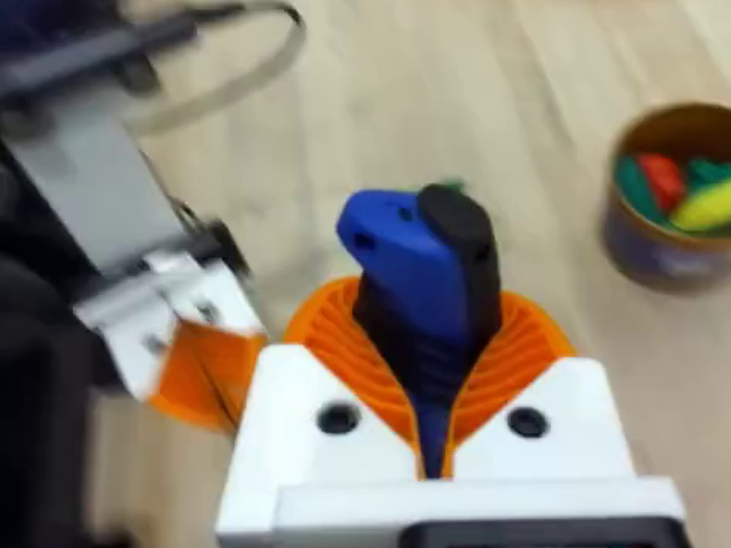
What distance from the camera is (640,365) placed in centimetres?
48.5

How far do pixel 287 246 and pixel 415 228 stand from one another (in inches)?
16.61

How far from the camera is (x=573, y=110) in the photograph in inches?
24.18

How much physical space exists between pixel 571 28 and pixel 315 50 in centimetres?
31.1

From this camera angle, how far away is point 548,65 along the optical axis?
65.1 centimetres

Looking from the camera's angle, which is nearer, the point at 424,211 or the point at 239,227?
the point at 424,211

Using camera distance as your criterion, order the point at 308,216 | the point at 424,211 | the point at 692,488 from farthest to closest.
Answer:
the point at 308,216 > the point at 692,488 > the point at 424,211

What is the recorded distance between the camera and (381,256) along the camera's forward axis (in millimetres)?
166

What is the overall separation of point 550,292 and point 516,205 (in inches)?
3.94

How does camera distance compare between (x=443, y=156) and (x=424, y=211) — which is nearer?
(x=424, y=211)

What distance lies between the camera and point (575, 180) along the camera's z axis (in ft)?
1.882

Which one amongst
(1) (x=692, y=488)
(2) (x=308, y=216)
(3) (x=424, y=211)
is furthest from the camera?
(2) (x=308, y=216)

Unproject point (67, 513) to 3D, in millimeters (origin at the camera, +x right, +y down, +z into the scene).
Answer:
(-215, 174, 441)

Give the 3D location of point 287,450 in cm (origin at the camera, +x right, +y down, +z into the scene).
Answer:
(-1.6, 3.8, 12.5)

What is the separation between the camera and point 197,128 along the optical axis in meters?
0.653

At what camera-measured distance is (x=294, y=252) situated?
1.876 feet

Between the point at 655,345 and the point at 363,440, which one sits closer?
the point at 363,440

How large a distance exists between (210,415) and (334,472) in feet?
0.802

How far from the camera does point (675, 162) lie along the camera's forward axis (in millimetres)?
515

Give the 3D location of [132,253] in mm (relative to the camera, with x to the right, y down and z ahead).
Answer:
(-141, -12, 363)

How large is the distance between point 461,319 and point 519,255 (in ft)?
1.310

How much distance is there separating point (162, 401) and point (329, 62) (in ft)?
1.563

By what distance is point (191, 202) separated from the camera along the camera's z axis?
0.611 m
